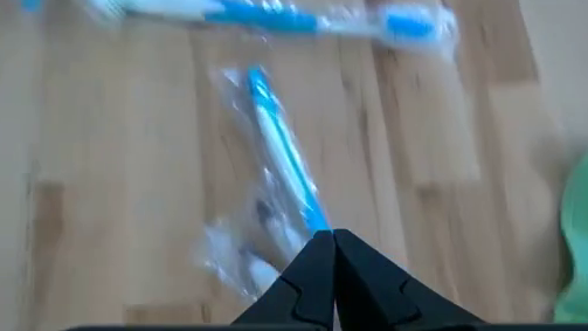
So how far away from us is point (0, 294) in this picture? Tell me briefly.
Somewhere near 16.7 cm.
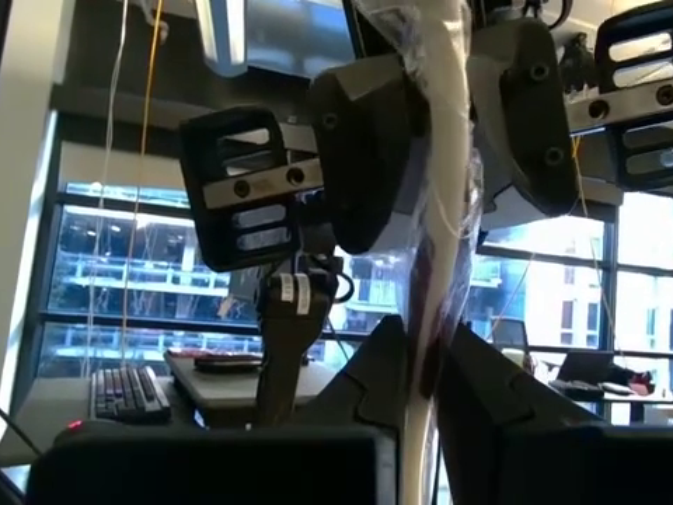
So how far away from us is point (295, 101) in this picture? Tell me briefly.
Somewhere near 350.8 cm.
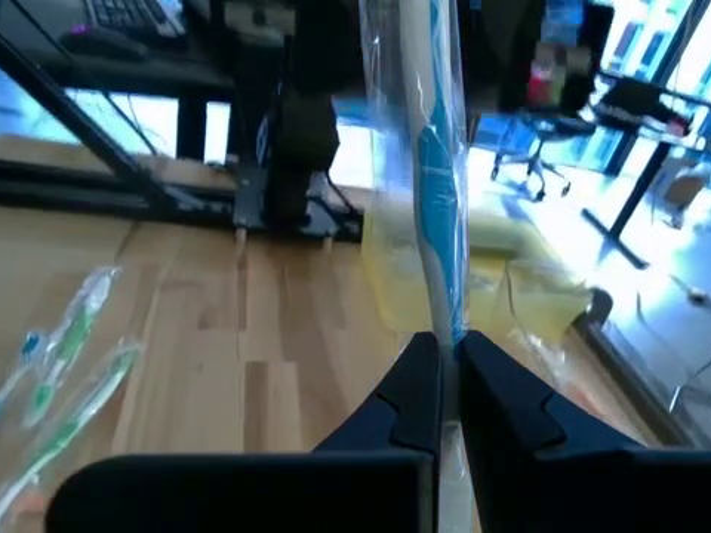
So how far away from us is point (431, 95) in this picture? Tell me briefly.
Somewhere near 10.2 cm.
